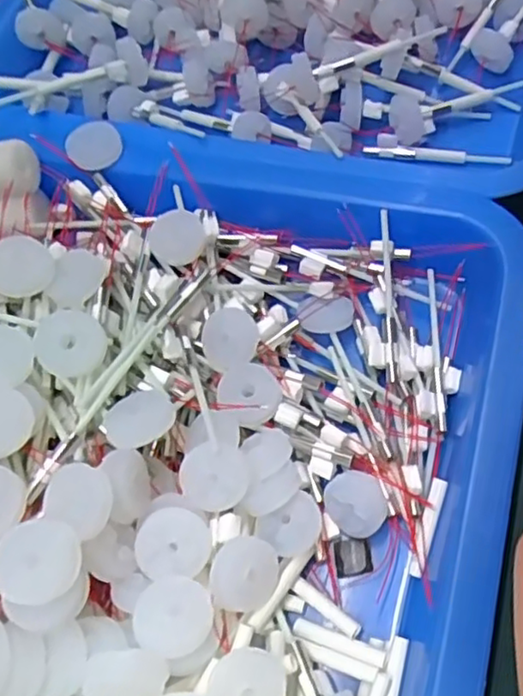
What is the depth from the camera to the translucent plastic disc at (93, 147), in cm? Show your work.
Edge pixels: (64, 147), (123, 147)
Physical size across the line of sight ≈ 2.4 cm
Size in the image = 123 - 64 = 59 px
Focal length ≈ 640 px
Distance = focal length · physical size / size in the image = 640 · 2.4 / 59 = 26.0 cm
